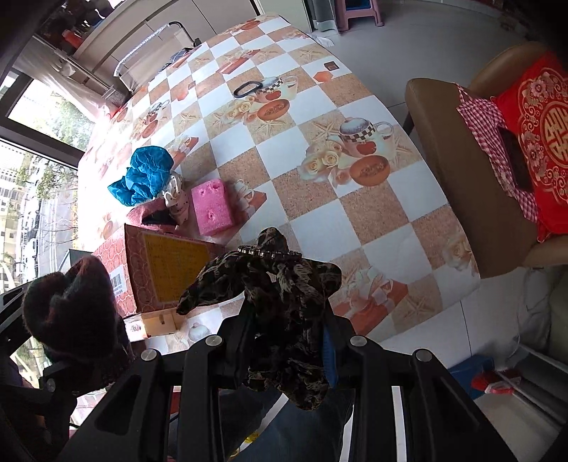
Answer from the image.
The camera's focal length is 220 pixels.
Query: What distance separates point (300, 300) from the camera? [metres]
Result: That's 0.093 m.
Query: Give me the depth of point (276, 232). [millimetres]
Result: Around 119 mm.
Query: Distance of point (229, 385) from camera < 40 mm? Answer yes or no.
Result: no
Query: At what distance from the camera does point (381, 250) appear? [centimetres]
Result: Roughly 23.0 cm.
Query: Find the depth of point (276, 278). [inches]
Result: Point (276, 278) sits about 4.1 in away.
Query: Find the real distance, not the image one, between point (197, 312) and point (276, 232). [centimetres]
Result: 22.8 cm or so.
